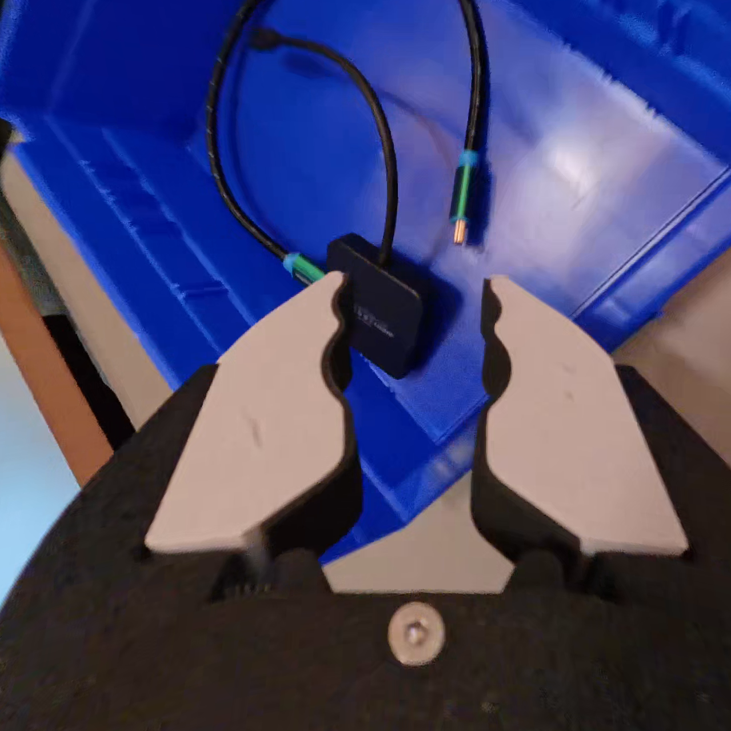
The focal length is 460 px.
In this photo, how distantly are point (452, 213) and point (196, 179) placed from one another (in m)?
0.180

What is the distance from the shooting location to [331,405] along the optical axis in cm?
8.5

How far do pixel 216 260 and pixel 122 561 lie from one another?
0.212 metres

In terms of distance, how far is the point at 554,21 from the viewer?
0.167m

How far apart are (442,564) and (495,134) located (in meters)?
0.230

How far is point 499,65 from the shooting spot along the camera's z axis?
19.4cm

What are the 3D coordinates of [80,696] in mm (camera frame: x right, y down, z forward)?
(-28, 32, 54)

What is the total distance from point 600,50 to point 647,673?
0.198m

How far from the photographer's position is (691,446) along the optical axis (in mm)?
71

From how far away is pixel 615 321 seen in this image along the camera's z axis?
0.486 ft

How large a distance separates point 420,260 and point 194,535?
0.634 ft

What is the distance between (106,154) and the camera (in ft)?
0.873

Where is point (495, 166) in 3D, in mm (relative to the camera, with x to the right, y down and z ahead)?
(63, -96, 205)

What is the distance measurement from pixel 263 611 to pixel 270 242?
0.782ft

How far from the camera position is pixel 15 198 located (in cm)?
45.5

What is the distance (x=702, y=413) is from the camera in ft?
0.592

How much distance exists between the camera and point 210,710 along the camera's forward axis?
0.050 meters

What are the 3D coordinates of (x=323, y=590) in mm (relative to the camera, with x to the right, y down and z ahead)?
(-4, 27, 60)
